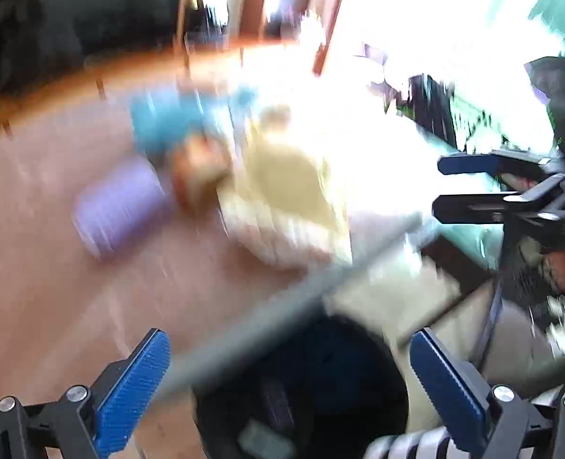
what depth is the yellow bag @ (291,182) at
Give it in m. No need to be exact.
roughly 0.23m
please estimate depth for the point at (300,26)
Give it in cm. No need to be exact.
roughly 202cm
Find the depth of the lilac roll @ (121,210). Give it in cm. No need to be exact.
roughly 19cm
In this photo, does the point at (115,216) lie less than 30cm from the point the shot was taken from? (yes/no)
yes
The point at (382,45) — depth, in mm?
roughly 2328mm
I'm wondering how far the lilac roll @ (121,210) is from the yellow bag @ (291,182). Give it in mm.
roughly 132mm
